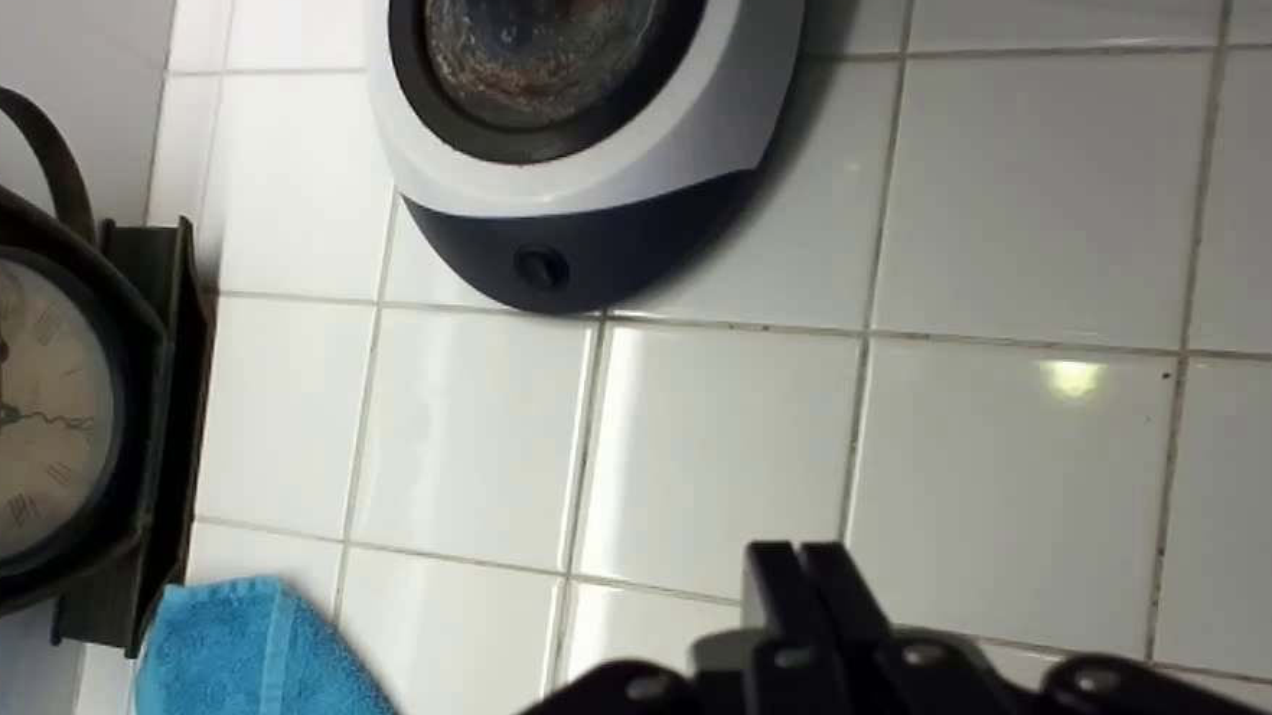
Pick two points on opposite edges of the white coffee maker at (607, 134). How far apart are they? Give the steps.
Physical span ≈ 16.3 cm
Endpoints: (380, 134), (775, 134)
Span in the image = 775 - 380 = 395 px
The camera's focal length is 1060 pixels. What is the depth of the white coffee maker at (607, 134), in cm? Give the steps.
Depth = focal length · physical span / span in the image = 1060 · 16.3 / 395 = 43.7 cm
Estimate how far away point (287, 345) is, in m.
0.512
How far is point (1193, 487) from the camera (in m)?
0.372
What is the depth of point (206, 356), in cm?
52.6
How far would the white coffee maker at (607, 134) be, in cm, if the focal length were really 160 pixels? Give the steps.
Depth = focal length · physical span / span in the image = 160 · 16.3 / 395 = 6.6 cm
